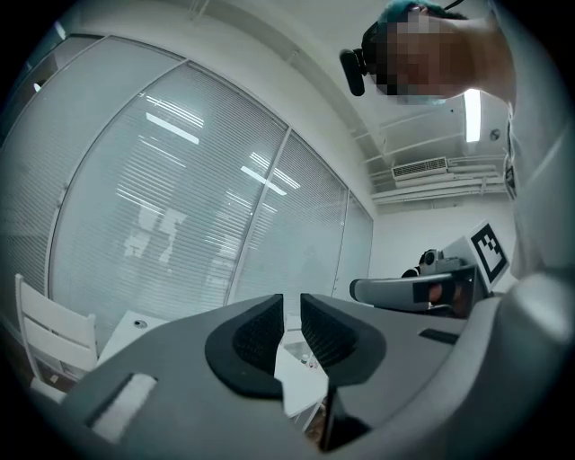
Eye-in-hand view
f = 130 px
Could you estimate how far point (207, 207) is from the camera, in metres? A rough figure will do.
About 0.70 m

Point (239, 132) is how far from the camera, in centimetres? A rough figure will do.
About 82 cm

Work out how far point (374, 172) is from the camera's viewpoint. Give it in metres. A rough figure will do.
About 2.50 m

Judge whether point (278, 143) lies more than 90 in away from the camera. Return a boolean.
False

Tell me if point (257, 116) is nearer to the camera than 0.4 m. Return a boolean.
False

